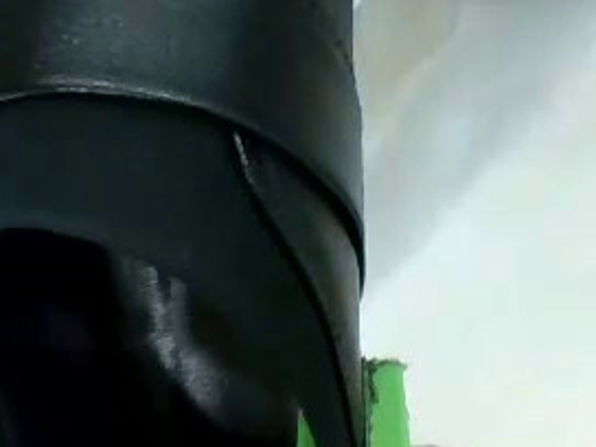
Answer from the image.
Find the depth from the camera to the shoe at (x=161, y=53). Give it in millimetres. ~95 millimetres
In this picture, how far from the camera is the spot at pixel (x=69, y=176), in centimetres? ~8.9 centimetres
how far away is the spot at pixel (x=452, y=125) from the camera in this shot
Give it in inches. ~10.7 inches
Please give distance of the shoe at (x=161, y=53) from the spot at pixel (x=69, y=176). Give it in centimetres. ~1.9 centimetres
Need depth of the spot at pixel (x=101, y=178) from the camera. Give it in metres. ~0.090 metres
